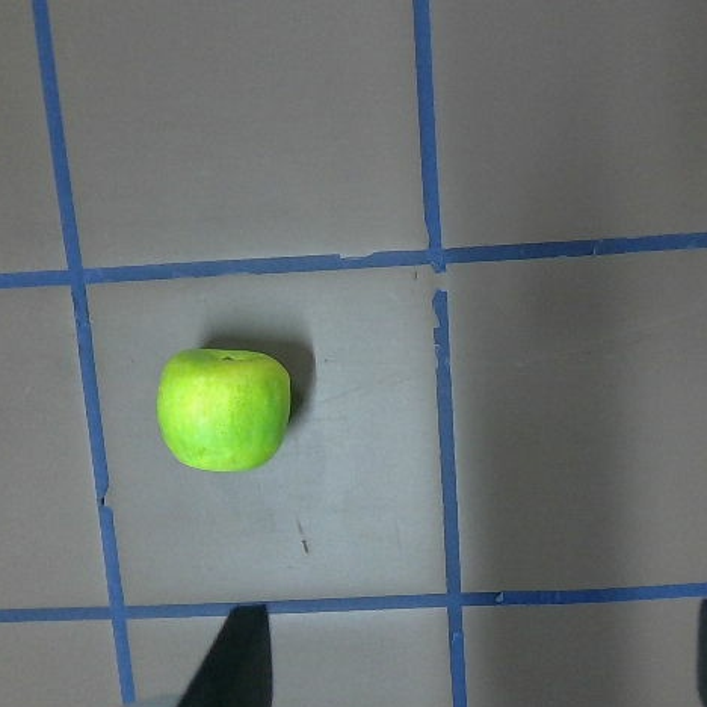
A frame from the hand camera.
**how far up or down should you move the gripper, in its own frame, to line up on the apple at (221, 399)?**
1 cm up.

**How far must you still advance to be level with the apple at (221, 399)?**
~24 cm.

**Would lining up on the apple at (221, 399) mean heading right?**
No.

